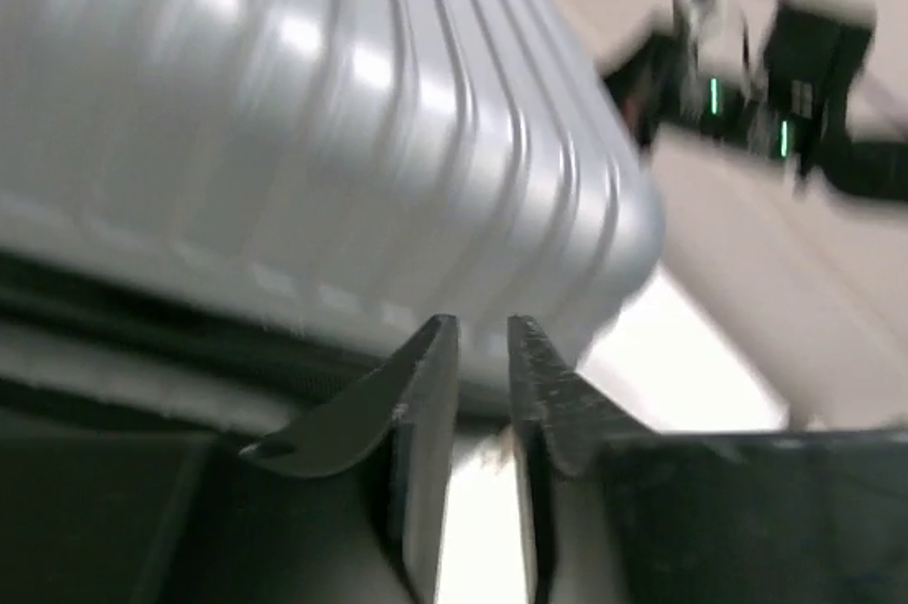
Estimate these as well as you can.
Along the approach direction, how far must the gripper still advance to reach the ribbed shell at pixel [304, 99]? 7 cm
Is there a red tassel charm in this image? no
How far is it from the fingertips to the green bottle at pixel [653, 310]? green bottle not visible
